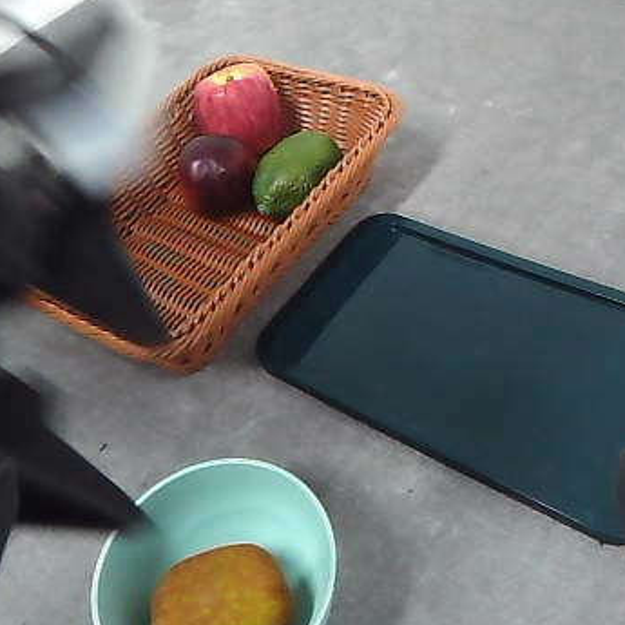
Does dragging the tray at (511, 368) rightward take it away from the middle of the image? yes
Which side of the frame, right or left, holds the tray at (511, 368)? right
